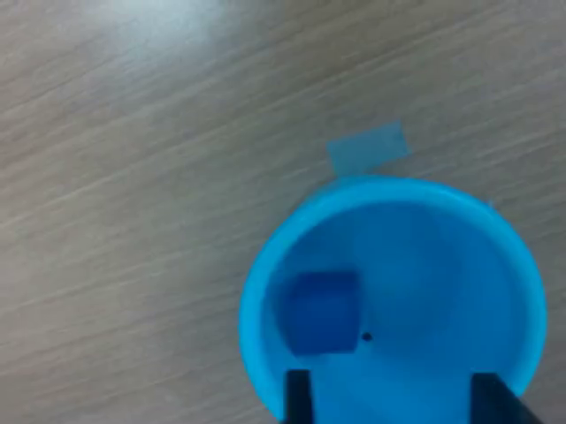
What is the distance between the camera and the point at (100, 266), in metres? The depth is 0.257 metres.
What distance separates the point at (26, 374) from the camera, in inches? Its depth is about 10.7 inches.
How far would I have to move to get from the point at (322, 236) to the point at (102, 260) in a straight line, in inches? Just about 4.1 inches.
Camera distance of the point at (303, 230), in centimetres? It's roughly 17.1 centimetres from the lens.
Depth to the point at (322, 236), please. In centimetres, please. About 24.2 centimetres from the camera.
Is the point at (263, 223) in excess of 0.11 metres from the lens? Yes.
